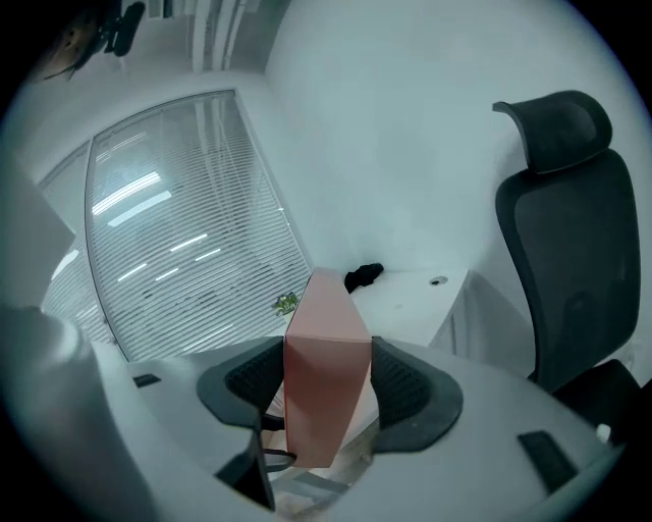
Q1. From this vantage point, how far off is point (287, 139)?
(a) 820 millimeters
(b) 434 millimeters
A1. (a)

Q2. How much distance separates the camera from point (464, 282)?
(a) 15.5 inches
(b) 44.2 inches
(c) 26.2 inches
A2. (a)

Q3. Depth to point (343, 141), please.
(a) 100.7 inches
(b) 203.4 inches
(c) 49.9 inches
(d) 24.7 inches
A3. (d)

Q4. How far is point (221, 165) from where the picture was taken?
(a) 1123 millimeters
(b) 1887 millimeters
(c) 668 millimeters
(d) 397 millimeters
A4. (c)

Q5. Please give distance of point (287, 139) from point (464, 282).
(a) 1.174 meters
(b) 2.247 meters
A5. (a)

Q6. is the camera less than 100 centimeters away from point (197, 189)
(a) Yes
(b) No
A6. (a)

